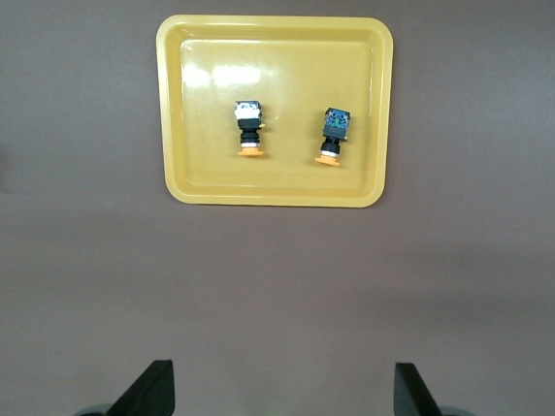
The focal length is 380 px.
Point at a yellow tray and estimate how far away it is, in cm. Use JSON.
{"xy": [303, 65], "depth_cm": 55.6}
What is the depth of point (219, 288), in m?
0.64
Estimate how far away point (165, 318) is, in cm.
65.8
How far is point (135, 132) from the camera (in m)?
0.58
